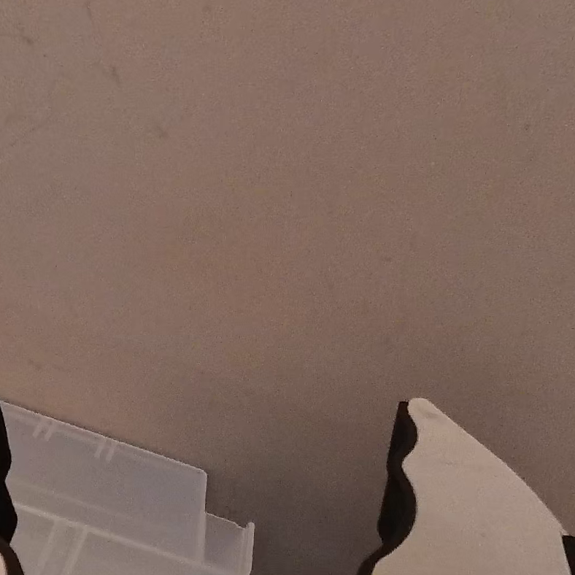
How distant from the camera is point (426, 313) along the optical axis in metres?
0.189

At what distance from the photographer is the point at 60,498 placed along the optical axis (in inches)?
6.72

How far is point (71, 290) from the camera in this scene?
7.36 inches

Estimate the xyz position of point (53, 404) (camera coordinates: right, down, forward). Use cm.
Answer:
(-8.8, 4.4, 20.5)

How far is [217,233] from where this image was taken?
180mm

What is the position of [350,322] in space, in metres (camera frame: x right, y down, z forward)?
(0.018, 0.013, 0.191)

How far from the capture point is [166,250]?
7.16 inches

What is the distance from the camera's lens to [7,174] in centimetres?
17.3

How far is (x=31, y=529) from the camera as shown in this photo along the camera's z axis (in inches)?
6.04

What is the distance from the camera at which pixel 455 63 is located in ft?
0.540

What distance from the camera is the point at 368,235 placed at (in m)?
0.180
